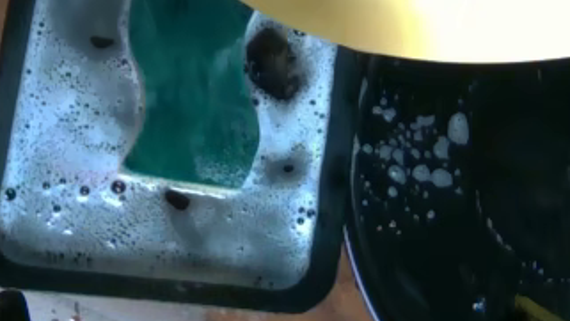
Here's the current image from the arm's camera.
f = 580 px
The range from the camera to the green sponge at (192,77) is 311 mm.
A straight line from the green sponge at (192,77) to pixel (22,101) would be 91 mm long.
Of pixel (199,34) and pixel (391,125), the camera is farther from pixel (391,125).
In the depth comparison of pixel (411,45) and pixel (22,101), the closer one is pixel (411,45).
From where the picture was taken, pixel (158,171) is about 312 mm away.
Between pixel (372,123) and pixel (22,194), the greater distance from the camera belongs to pixel (372,123).
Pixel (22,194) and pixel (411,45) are 224 mm apart.
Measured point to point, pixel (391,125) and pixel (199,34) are 132 mm apart.
